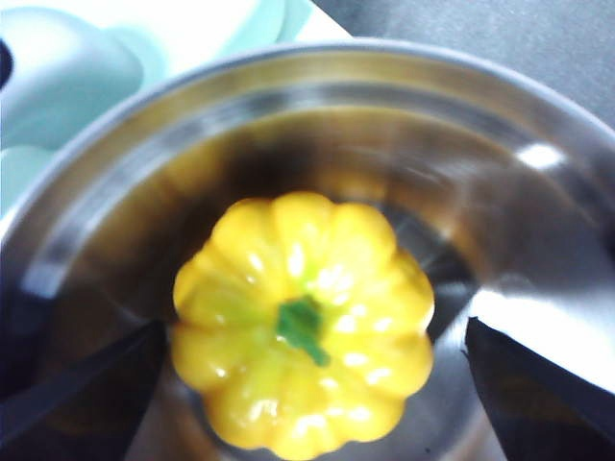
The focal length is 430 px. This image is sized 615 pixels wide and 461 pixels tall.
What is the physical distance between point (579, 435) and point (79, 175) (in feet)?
0.339

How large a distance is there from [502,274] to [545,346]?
2.3 cm

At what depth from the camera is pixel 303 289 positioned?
11.2 centimetres

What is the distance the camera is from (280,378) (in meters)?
0.109

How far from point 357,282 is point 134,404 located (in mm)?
62

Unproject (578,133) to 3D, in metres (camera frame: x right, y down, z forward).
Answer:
(0.051, -0.019, 0.084)

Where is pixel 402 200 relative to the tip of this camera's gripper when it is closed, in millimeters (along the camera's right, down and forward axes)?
(27, -39, 14)

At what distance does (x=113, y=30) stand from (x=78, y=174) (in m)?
0.074

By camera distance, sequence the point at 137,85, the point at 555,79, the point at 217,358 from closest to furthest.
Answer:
the point at 217,358 < the point at 137,85 < the point at 555,79

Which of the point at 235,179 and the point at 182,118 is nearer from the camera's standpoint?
the point at 182,118

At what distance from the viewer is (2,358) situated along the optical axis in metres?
0.089

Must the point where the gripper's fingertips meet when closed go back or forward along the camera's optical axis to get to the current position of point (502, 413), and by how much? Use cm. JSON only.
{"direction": "back", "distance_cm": 2.1}

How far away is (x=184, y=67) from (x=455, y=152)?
8.5 cm

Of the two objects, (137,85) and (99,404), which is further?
(137,85)

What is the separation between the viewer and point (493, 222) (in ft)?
0.405

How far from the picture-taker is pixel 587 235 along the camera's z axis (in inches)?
3.97

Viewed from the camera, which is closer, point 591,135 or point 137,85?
point 591,135

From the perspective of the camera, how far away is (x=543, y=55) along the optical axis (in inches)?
8.75

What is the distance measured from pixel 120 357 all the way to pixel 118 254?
0.080ft

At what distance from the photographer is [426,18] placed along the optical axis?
8.80 inches

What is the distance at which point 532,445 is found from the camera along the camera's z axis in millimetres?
91

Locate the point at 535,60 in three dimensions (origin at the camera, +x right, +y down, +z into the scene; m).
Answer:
(0.113, -0.087, 0.223)

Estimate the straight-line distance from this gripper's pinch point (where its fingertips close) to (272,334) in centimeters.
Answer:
1.7

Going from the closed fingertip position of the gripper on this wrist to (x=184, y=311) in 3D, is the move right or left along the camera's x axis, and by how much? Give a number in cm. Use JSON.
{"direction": "left", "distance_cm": 3.5}

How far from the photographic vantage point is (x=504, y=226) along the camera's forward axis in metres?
0.121

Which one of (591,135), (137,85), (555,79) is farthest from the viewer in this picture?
(555,79)

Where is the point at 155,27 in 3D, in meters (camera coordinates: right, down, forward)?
(-0.049, -0.062, 0.134)
